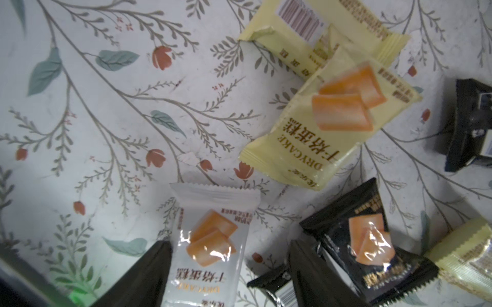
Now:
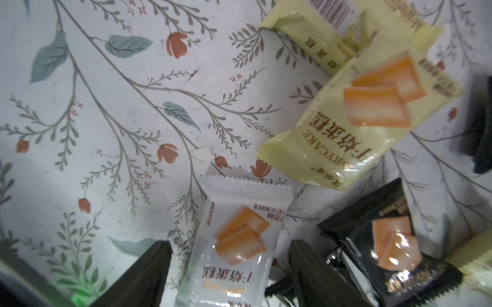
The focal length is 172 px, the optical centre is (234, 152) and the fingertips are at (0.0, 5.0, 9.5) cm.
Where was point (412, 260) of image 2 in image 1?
[387, 254]
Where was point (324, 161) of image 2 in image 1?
[298, 163]
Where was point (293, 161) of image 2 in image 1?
[272, 163]
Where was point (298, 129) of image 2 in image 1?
[273, 134]
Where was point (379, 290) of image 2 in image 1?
[358, 284]
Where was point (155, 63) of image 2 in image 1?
[142, 75]
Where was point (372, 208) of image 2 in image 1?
[348, 206]
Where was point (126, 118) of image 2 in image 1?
[116, 126]
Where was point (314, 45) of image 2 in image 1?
[288, 56]
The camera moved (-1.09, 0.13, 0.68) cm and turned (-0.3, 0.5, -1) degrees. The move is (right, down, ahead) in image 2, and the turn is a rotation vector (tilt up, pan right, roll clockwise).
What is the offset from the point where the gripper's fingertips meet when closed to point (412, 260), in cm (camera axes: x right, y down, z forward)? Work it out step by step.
Same point in image 1: (387, 254)
Lens distortion: small
Without the rotation = (387, 254) rotated by (0.3, -0.5, 1) degrees = (382, 255)
Disparity in x = 382 - 412 = -30 px
Pixels from centre = 382 - 234 = 148 px
Depth = (focal length * move right - pixels from centre * move ahead) / disparity = (172 * (-1.09) - 148 * 0.68) / (-30) = (-187.48 - 100.64) / (-30) = -288.12 / (-30) = 9.6 cm
Right of the camera: about 10.0 cm
Down from the camera: about 5.6 cm
Offset = (right, down, depth) - fingertips = (10.0, 5.6, 9.6) - (0.0, 5.0, 9.5) = (10.0, 0.6, 0.1) cm
Between the fingers? no
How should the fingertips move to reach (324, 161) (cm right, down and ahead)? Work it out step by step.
Same point in image 1: (298, 163)
Lens distortion: small
Without the rotation = (298, 163) rotated by (0.3, -0.5, 1) degrees = (296, 163)
Disparity in x = 296 - 324 = -28 px
Pixels from centre = 296 - 234 = 62 px
Depth = (focal length * move right - pixels from centre * move ahead) / disparity = (172 * (-1.09) - 62 * 0.68) / (-28) = (-187.48 - 42.16) / (-28) = -229.64 / (-28) = 8.2 cm
Right of the camera = (x - centre x) * depth / focal length = (324 - 234) * 8.2 / 172 = 4.3 cm
Down from the camera = (y - centre y) * depth / focal length = (161 - 152) * 8.2 / 172 = 0.4 cm
Offset = (right, down, depth) - fingertips = (4.3, 0.4, 8.2) - (0.0, 5.0, 9.5) = (4.3, -4.6, -1.3) cm
Between the fingers? no
